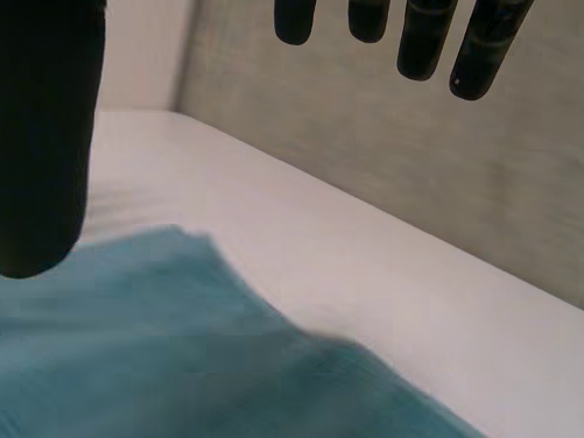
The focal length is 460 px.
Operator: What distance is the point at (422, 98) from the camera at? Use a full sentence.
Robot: Measured from the camera, the point at (422, 98) is 62.3 centimeters away.
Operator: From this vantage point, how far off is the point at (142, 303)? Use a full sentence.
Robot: The range from the camera to the point at (142, 303) is 33.5 centimeters.
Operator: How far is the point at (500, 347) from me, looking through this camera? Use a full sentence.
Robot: The picture puts the point at (500, 347) at a depth of 42.2 centimeters.
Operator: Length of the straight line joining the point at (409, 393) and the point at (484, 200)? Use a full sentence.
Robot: The estimated distance from the point at (484, 200) to the point at (409, 393) is 35.1 centimeters.
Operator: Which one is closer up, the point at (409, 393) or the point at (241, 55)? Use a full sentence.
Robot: Comparing the point at (409, 393) and the point at (241, 55), the smaller distance from the camera belongs to the point at (409, 393).
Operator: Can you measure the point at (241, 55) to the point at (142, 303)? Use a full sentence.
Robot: distance from the point at (241, 55) to the point at (142, 303) is roughly 56.5 centimeters
